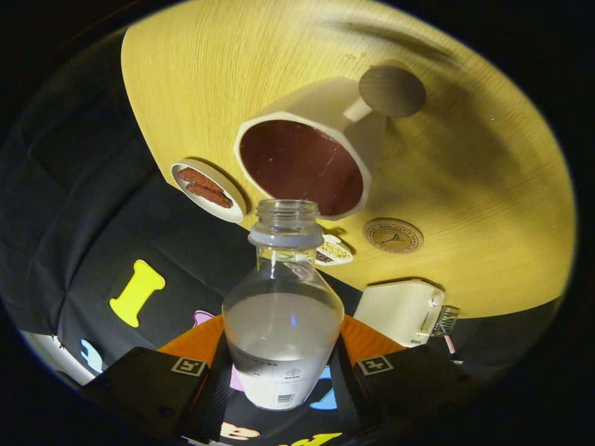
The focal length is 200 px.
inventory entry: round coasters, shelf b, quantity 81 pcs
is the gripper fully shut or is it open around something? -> it's open partway, with its jaws on either side of a clear bottle.
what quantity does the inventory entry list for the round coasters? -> 81 pcs
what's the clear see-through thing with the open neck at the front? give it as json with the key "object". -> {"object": "bottle"}
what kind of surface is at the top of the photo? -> it's a light, yellowish wood-grain surface, like a tabletop.
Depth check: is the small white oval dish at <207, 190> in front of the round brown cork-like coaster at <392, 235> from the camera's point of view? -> No
